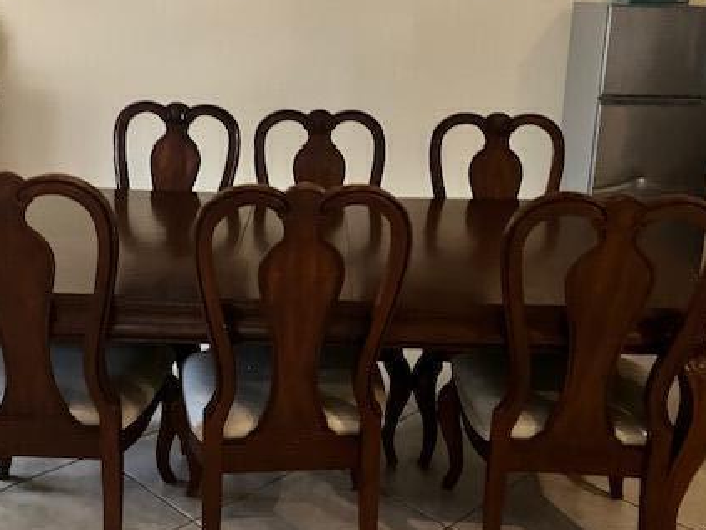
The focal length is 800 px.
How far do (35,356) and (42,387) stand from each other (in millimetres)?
77

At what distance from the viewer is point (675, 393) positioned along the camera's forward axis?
2957mm

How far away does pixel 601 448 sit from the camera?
1.83 metres

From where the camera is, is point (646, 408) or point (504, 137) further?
point (504, 137)

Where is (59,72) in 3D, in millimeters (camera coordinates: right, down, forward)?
(-1461, -956, 3852)

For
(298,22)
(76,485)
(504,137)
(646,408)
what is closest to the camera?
(646,408)

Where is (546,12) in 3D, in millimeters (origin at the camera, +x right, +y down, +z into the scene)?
(918, -1201, 3773)

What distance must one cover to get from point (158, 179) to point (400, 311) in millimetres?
1386

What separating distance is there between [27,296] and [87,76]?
2.54 meters

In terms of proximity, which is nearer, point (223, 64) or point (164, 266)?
point (164, 266)

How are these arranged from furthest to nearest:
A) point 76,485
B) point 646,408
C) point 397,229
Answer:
point 76,485 > point 646,408 > point 397,229

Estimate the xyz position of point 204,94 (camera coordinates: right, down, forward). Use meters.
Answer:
(-0.73, -0.85, 3.88)

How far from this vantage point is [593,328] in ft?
5.52

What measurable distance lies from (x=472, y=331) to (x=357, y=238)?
1.86 ft

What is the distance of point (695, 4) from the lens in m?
3.75

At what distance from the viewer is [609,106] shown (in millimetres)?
3425

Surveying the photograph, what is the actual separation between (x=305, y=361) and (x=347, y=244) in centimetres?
53

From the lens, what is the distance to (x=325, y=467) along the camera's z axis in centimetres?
182

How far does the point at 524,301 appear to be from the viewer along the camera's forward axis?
5.62 ft

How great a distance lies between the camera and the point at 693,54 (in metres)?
3.38

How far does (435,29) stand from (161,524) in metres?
2.63

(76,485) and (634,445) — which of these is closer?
(634,445)

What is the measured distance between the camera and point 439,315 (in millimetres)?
1741
